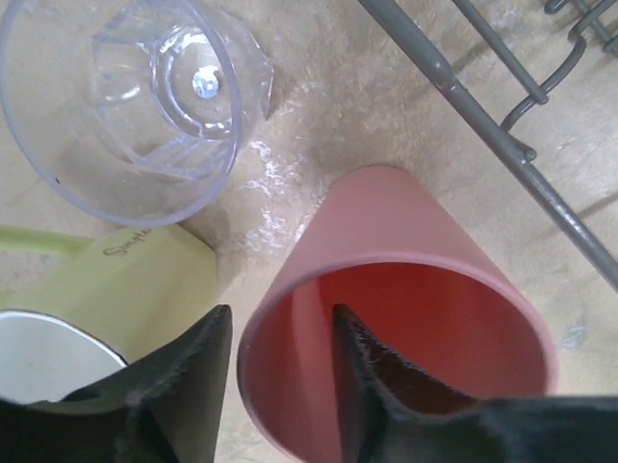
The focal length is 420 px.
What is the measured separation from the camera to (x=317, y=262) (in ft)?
0.357

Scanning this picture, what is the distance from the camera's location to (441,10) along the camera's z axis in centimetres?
19.0

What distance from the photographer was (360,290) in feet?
0.732

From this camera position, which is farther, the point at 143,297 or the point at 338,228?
the point at 143,297

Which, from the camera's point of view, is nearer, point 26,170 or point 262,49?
point 262,49

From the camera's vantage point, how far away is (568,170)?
0.687 ft

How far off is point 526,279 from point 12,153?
0.309 metres

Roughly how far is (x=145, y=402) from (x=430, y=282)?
160 mm

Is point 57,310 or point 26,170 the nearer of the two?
point 57,310

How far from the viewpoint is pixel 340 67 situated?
0.206 m

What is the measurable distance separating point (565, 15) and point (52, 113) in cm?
25.1

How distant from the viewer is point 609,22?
0.182 m

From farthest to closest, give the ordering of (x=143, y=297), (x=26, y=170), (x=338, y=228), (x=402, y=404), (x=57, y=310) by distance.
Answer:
(x=26, y=170), (x=143, y=297), (x=57, y=310), (x=338, y=228), (x=402, y=404)

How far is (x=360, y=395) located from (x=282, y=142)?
0.556 feet

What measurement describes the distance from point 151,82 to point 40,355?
146 millimetres

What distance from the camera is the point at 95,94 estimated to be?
0.750 ft

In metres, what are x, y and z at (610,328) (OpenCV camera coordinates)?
(0.174, 0.056, 0.241)

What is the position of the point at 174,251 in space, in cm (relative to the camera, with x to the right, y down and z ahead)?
(-6.9, 1.0, 21.7)

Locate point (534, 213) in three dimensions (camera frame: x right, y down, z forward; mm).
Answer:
(118, -9, 221)

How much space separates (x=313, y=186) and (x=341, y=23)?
0.081 metres

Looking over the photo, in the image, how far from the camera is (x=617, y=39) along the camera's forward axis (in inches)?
7.24

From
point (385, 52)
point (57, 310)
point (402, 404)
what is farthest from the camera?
point (385, 52)

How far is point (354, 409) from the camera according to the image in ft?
0.279
